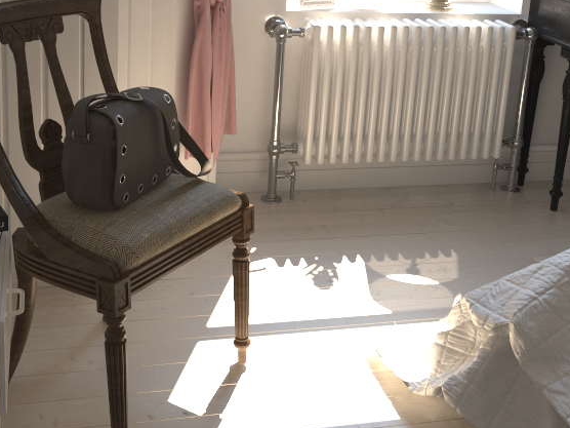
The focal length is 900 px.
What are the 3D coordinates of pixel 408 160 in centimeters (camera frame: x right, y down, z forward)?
(49, -21, 357)

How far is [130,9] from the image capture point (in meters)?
2.47

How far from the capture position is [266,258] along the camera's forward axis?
2941mm

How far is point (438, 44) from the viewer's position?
3248 millimetres

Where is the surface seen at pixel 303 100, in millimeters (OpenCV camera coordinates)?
(69, -415, 3282)

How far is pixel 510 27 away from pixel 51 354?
200cm

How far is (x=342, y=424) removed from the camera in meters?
2.17

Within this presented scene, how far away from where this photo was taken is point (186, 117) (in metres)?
2.85

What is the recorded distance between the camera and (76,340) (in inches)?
95.6

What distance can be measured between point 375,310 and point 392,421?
0.52 m

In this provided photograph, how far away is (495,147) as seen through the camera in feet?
11.4

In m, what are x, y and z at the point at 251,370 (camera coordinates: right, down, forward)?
(-0.08, 0.39, 2.35)

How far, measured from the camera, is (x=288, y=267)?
114 inches

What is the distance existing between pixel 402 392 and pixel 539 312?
0.50 metres

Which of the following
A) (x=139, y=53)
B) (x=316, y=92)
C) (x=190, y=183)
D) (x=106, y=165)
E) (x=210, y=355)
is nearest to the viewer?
(x=106, y=165)

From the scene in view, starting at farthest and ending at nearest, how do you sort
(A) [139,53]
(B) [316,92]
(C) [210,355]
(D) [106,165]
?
(B) [316,92], (A) [139,53], (C) [210,355], (D) [106,165]

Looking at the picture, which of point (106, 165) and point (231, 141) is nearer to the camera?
point (106, 165)

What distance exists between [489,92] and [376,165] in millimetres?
516

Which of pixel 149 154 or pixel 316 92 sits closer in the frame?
pixel 149 154

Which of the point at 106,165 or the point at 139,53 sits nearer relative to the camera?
the point at 106,165

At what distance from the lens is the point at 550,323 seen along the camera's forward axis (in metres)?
1.93

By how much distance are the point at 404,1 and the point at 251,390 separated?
191cm

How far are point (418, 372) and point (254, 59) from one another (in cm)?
143
